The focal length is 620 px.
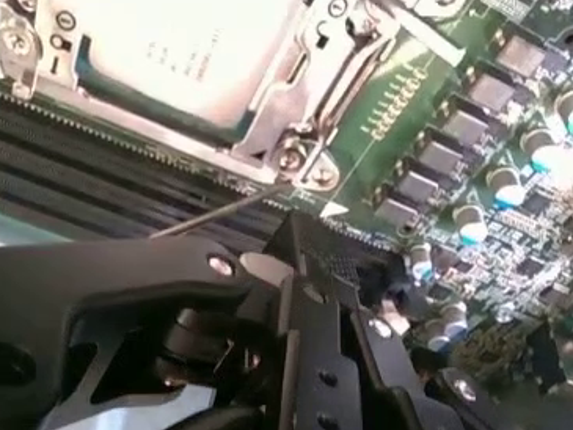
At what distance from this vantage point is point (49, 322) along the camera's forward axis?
0.252 feet

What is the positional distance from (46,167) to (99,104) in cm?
3.0

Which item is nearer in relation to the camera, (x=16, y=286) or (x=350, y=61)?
(x=16, y=286)

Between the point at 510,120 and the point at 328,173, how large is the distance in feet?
0.160

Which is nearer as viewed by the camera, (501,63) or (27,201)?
(501,63)

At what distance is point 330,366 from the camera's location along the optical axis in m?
0.095

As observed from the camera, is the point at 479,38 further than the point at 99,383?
Yes

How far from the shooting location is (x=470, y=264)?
0.194m

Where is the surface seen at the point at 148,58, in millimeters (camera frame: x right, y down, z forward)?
(-31, -35, 144)

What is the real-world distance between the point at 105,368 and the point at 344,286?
0.056m

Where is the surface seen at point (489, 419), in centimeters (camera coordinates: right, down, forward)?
(3.7, 3.7, 10.9)

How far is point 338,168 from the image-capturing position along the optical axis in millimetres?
171

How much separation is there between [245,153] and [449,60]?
54 millimetres

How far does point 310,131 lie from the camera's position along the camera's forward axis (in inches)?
6.23

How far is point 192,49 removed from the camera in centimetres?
14.2

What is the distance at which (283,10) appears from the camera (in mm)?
137

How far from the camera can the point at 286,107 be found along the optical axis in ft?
0.500
